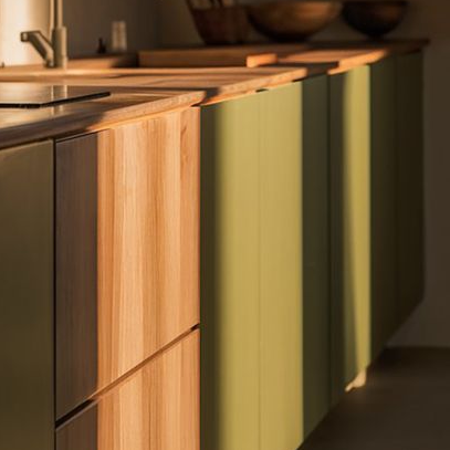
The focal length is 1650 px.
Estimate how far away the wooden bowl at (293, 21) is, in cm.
468.4
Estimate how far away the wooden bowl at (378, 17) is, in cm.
501.6
